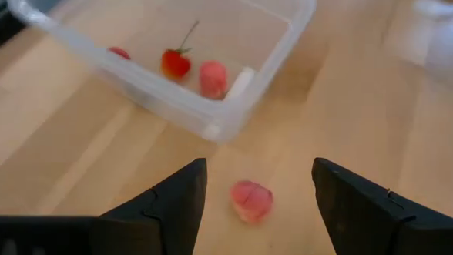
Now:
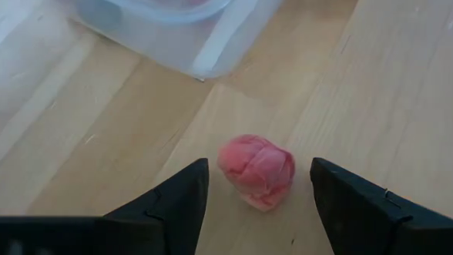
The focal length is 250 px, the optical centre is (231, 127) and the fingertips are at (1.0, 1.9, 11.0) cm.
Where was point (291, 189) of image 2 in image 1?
[271, 213]
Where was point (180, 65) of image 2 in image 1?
[196, 129]
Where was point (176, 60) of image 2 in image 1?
[193, 126]
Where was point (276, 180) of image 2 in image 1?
[263, 207]
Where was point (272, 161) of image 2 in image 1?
[261, 197]
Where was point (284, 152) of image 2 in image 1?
[267, 190]
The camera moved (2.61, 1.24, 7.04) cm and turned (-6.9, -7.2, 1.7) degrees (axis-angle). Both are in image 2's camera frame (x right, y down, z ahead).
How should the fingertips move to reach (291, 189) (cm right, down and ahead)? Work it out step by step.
In image 1: (271, 213)
Lens distortion: small
Without the rotation = (271, 213) rotated by (6.9, 7.2, -1.7) degrees = (304, 181)
Shift in x = 304 - 291 = 13 px
Pixels from centre = 304 - 231 = 73 px
Depth = (focal length · move right - pixels from centre · move ahead) / shift = (250 · 2.61 - 73 · 7.04) / 13 = (652.5 - 513.92) / 13 = 138.58 / 13 = 10.7 cm
Right of the camera = (x - centre x) · depth / focal length = (291 - 231) · 10.7 / 250 = 2.6 cm
Down from the camera = (y - centre y) · depth / focal length = (189 - 127) · 10.7 / 250 = 2.7 cm
From the fingertips = (right, down, depth) - fingertips = (2.6, 2.7, 10.7) - (1.0, 1.9, 11.0) = (1.6, 0.8, -0.3) cm
Between the fingers? yes
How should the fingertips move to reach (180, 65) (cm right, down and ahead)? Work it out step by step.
In image 1: (196, 129)
Lens distortion: small
Without the rotation = (196, 129) rotated by (6.9, 7.2, -1.7) degrees = (227, 99)
Shift in x = 227 - 180 = 47 px
Pixels from centre = 227 - 231 = -4 px
Depth = (focal length · move right - pixels from centre · move ahead) / shift = (250 · 2.61 - (-4) · 7.04) / 47 = (652.5 - (-28.16)) / 47 = 680.66 / 47 = 14.5 cm
Right of the camera = (x - centre x) · depth / focal length = (180 - 231) · 14.5 / 250 = -3.0 cm
Down from the camera = (y - centre y) · depth / focal length = (65 - 127) · 14.5 / 250 = -3.6 cm
From the fingertips = (right, down, depth) - fingertips = (-3.0, -3.6, 14.5) - (1.0, 1.9, 11.0) = (-4.0, -5.5, 3.5) cm
Between the fingers? no
